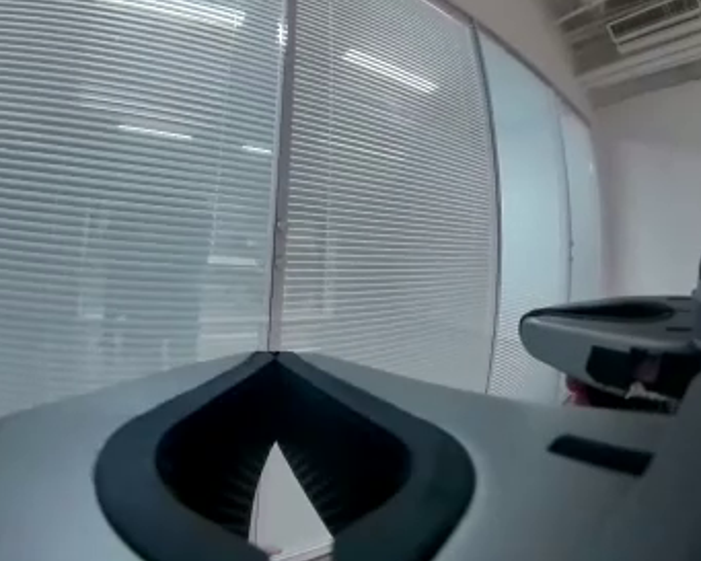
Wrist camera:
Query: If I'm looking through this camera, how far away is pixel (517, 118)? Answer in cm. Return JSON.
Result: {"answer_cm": 127}
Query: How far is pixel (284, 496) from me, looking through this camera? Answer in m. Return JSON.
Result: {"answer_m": 0.80}
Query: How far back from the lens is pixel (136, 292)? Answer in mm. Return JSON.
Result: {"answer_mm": 541}
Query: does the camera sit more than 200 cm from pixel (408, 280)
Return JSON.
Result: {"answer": false}
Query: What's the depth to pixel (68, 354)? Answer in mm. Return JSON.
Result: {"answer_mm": 474}
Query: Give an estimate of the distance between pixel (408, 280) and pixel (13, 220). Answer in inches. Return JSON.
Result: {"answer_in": 40}
